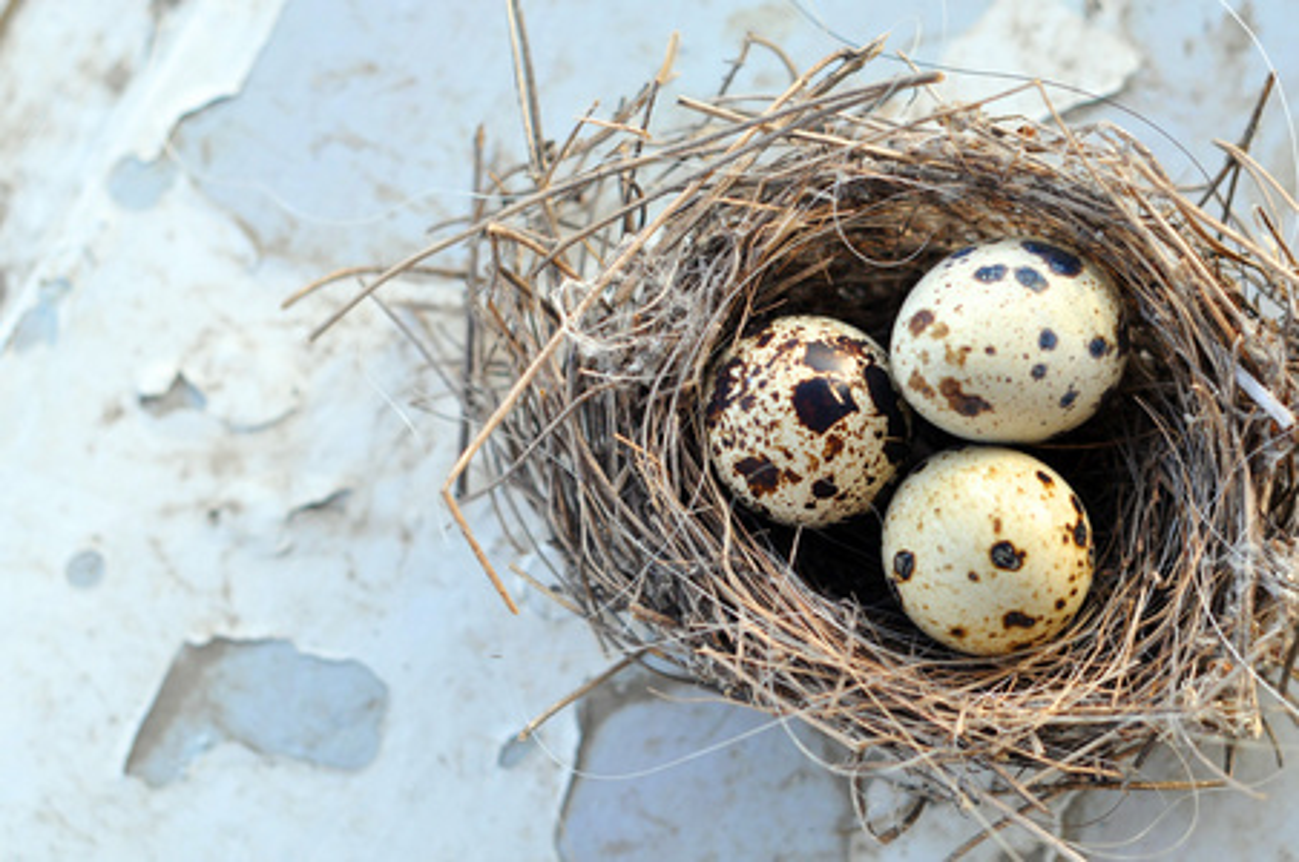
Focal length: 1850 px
[request] Find the true width of the speckled egg at (1010,343). (in mm) Digits only.
[reply] 26
[request] Guess how far the speckled egg at (1010,343) is from the lens. (in mm) Digits only.
[reply] 239
